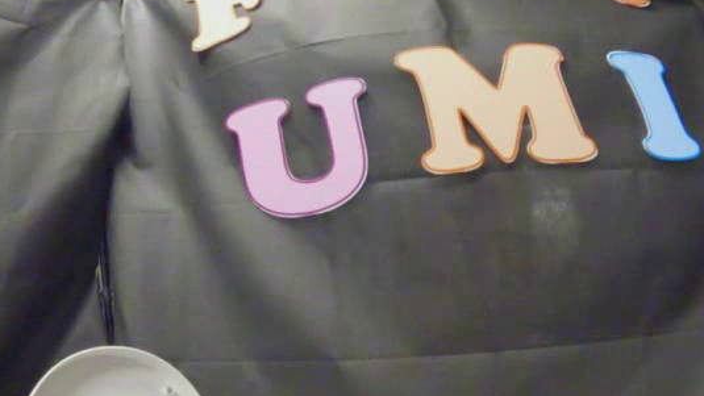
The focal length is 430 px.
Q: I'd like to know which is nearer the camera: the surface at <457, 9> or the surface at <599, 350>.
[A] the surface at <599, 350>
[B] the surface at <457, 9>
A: [A]
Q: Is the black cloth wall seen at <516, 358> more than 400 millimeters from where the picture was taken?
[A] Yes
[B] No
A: [A]
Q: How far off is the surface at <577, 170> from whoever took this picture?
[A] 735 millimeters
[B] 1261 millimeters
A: [A]
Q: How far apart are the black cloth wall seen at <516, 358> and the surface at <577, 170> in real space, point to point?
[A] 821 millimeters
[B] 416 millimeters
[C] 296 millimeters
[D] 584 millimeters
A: [B]
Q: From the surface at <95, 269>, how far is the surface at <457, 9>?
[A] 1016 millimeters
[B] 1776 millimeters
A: [A]
